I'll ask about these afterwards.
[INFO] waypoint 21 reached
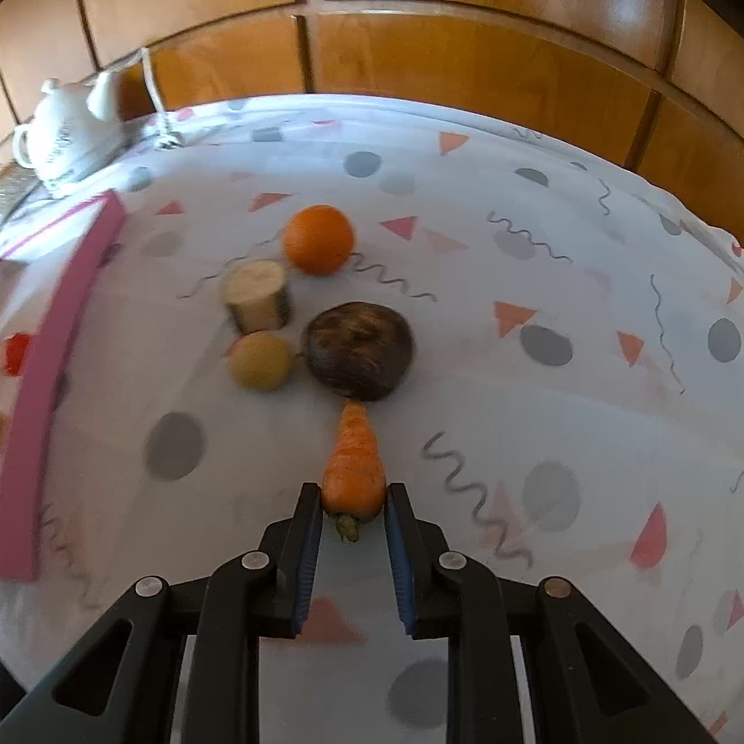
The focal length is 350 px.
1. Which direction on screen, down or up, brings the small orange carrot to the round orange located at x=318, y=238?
up
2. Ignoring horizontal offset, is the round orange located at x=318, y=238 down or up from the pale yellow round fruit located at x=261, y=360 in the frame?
up
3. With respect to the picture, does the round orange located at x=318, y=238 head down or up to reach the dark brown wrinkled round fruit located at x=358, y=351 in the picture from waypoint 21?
down
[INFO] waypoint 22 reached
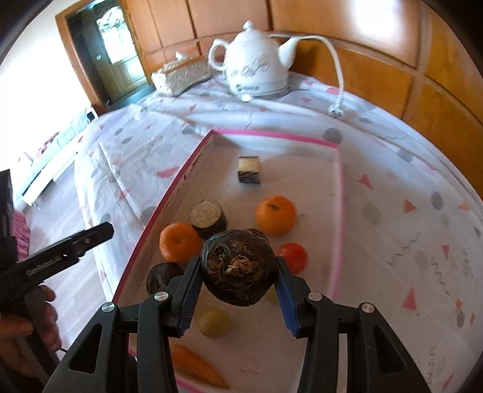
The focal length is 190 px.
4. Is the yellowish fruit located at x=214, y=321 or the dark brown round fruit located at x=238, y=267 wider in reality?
dark brown round fruit
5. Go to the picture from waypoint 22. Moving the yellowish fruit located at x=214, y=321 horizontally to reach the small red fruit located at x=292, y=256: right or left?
right
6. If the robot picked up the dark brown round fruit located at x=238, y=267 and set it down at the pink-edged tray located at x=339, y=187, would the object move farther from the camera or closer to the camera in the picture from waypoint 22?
farther
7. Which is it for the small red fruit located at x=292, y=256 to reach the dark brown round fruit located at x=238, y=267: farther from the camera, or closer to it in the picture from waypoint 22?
closer
